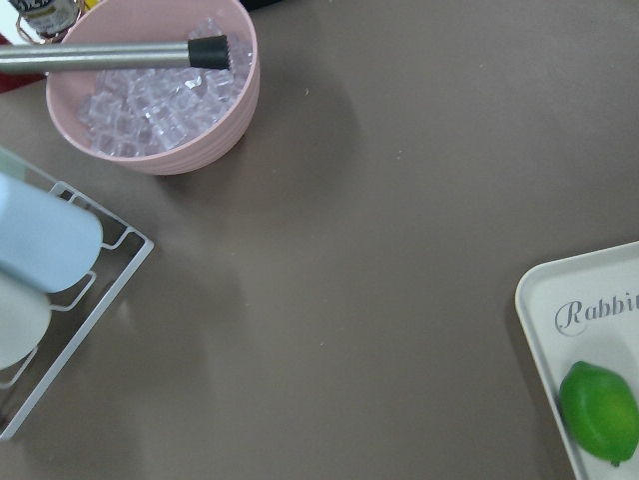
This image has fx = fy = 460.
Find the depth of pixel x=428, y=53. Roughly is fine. Around 49 cm.
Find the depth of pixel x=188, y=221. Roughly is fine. Around 47 cm.
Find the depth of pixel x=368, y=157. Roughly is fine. Around 46 cm.
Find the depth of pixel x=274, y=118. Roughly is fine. Around 49 cm.
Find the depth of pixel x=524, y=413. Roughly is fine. Around 37 cm.
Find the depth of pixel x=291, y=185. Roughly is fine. Around 47 cm.
